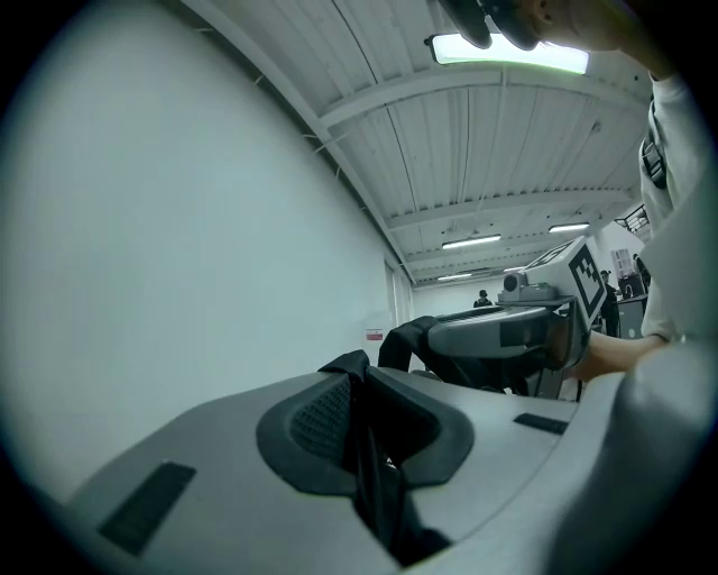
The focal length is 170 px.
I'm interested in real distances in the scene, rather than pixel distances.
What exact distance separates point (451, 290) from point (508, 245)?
7.738 ft

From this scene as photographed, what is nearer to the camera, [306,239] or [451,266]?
[306,239]

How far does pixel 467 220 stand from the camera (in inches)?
122.05

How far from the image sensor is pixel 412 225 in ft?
9.550

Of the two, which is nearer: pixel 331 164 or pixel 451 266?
pixel 331 164

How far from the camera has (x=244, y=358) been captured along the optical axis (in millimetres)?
622

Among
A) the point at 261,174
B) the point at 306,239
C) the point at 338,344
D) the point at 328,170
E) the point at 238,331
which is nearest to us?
the point at 238,331

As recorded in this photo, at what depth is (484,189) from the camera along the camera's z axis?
218.2cm

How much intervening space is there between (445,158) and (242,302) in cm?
259.6

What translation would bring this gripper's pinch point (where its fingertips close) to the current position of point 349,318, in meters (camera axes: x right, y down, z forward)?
(-0.106, 0.254, 1.499)

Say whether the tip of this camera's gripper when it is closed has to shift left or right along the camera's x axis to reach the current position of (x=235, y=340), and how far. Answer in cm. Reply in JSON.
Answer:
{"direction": "left", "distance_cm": 53.1}

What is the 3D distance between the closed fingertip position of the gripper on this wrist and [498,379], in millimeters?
136

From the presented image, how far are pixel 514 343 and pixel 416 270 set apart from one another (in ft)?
18.218

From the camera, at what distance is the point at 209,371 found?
1.539 feet

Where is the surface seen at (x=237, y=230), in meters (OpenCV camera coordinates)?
(-0.574, -0.262, 0.677)

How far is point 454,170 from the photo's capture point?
1.906 metres

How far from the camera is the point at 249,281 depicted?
2.361 ft

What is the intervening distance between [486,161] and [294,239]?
2.628 metres

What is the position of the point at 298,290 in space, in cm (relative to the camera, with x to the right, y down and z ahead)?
(-38.5, 2.5, 104.2)

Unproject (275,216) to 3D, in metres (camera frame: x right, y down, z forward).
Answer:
(-0.507, -0.424, 0.920)

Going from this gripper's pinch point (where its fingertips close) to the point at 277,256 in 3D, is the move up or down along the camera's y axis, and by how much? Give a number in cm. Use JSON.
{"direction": "up", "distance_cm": 22.4}

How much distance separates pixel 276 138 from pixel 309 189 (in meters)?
0.474

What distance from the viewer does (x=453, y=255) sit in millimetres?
4457

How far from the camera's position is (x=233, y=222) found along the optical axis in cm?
66.1

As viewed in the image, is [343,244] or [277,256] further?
[343,244]

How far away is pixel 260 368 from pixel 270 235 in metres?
0.705

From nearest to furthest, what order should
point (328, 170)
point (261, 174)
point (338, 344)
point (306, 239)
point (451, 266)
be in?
1. point (261, 174)
2. point (306, 239)
3. point (338, 344)
4. point (328, 170)
5. point (451, 266)
